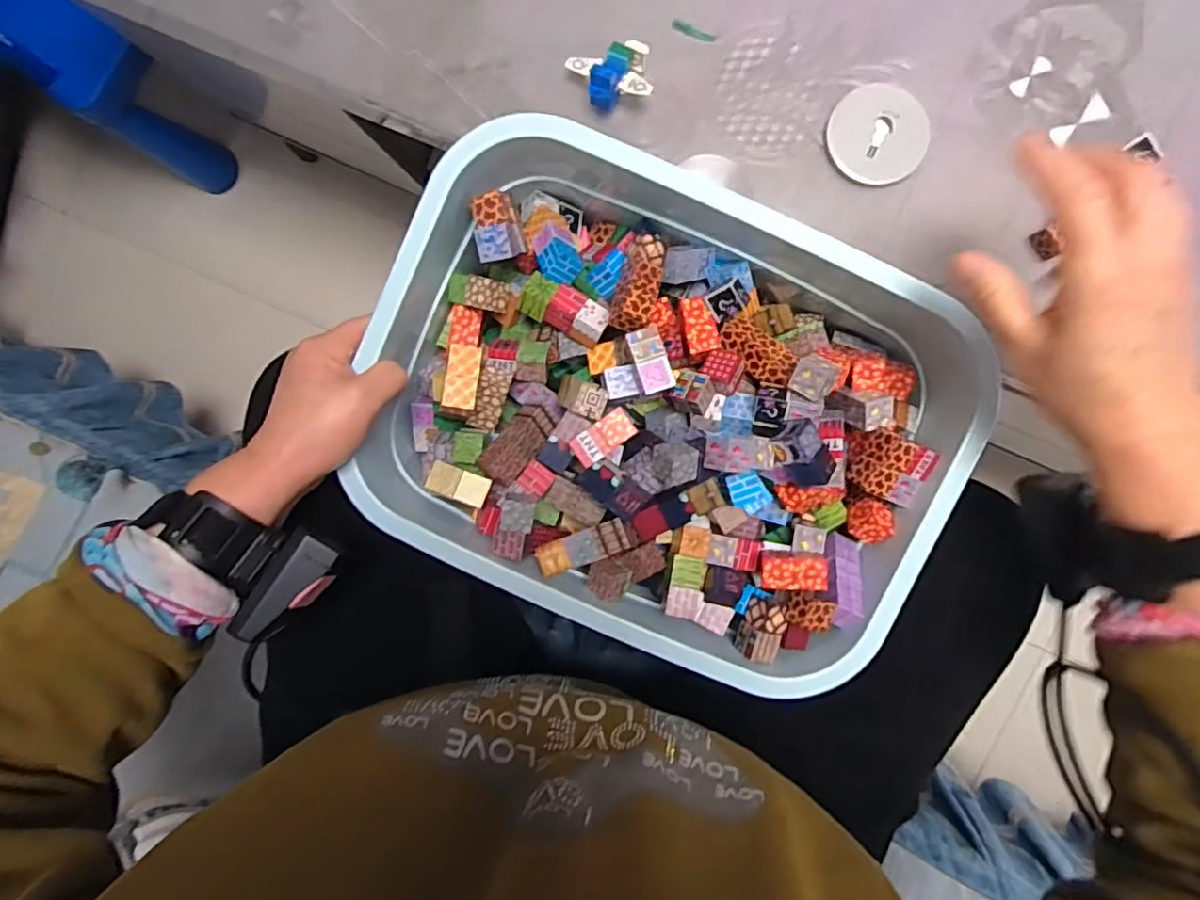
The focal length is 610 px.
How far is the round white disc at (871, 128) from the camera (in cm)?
41.9
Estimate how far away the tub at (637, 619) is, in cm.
42.1
